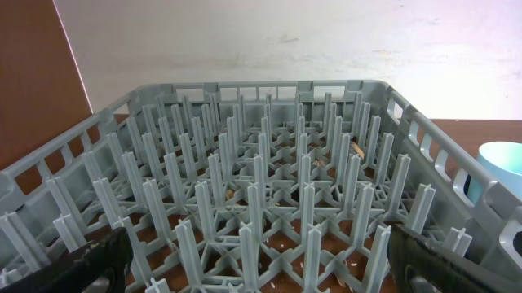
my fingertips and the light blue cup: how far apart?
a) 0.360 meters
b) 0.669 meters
a
